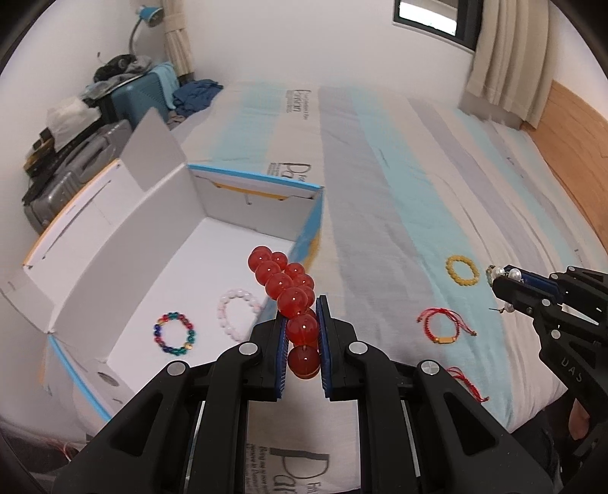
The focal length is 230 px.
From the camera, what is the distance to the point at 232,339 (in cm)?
27.2

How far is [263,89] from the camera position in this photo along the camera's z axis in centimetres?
85.8

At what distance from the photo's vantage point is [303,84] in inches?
34.81

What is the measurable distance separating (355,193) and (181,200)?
33.8cm

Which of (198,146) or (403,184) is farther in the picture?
(198,146)

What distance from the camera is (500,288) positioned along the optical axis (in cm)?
12.4

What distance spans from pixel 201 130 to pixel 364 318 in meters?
0.767

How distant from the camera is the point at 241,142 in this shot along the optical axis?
24.31 inches

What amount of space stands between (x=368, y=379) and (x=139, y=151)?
50.6cm

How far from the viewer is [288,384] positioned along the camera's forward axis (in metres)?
0.243

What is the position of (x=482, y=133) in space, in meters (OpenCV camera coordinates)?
(0.914, -0.590, 0.806)

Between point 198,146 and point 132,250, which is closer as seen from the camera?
point 132,250

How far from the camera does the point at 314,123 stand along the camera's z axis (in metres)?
0.708

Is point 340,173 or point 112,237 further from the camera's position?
point 340,173

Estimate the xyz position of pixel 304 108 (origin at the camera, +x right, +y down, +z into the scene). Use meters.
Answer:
(0.008, -0.536, 0.773)

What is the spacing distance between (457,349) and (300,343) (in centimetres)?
30.6

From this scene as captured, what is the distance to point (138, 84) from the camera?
0.527 metres
